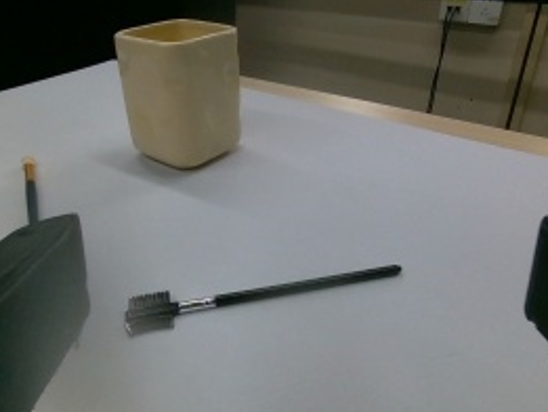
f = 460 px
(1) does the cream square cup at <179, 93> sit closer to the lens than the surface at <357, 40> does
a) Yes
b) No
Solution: a)
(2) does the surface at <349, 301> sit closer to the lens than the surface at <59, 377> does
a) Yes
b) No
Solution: b)
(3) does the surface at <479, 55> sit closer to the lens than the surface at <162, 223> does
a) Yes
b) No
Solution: b)
